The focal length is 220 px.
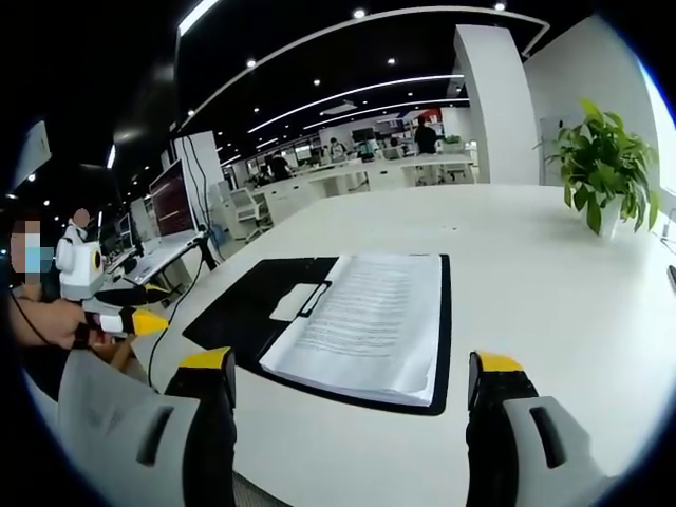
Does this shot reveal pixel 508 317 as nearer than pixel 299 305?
Yes

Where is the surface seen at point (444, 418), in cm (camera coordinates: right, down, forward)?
(9.3, 15.3, 15.6)

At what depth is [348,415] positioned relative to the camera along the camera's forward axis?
18.6 centimetres

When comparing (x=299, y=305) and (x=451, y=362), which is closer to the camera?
(x=451, y=362)

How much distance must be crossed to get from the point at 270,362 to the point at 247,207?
3.282 meters

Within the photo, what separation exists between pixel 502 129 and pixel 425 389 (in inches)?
114.03

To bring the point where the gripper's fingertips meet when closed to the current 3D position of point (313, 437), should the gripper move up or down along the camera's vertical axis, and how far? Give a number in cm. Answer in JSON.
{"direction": "down", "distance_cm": 11.7}

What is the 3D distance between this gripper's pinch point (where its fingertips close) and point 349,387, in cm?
10.8

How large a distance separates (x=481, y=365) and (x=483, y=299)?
10.18 inches

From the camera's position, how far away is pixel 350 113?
5.345 metres

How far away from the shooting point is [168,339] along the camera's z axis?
0.345 metres

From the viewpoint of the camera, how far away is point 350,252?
0.526m

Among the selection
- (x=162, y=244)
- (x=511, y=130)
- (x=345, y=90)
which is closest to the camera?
(x=162, y=244)

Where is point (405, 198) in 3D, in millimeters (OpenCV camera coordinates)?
(243, -251, 885)

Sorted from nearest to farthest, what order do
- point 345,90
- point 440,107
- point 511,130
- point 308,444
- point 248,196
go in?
point 308,444
point 511,130
point 248,196
point 345,90
point 440,107

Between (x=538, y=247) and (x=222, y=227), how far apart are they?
13.772ft

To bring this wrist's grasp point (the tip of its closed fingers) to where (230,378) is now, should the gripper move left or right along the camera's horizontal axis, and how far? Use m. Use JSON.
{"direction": "left", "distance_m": 0.054}

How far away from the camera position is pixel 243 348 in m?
0.303

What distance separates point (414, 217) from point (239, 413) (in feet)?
2.141

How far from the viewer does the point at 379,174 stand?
2.348 meters

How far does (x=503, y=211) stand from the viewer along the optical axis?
0.556m

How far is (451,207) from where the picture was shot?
2.219 ft

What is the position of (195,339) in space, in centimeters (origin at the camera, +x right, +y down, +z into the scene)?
(-29.0, 15.7, 33.6)

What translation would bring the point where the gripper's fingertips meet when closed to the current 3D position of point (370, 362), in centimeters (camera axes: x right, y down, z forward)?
(2.2, 5.5, 10.3)

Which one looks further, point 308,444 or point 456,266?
point 456,266

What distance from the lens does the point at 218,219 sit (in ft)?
11.519

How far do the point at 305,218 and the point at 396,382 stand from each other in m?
0.832
